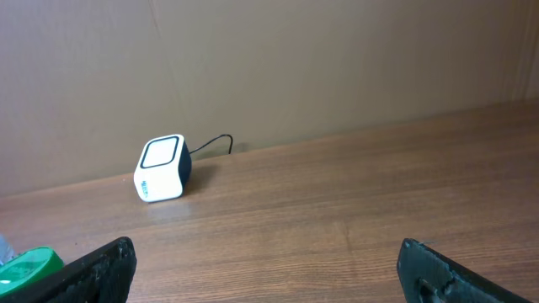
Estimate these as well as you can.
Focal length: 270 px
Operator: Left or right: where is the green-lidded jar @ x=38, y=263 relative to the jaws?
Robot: Looks like left.
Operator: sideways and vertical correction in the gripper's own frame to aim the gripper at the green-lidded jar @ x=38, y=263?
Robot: Shift 24.6 centimeters left and 16.0 centimeters down.
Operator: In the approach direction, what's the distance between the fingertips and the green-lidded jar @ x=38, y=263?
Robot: 14.0 centimeters more.
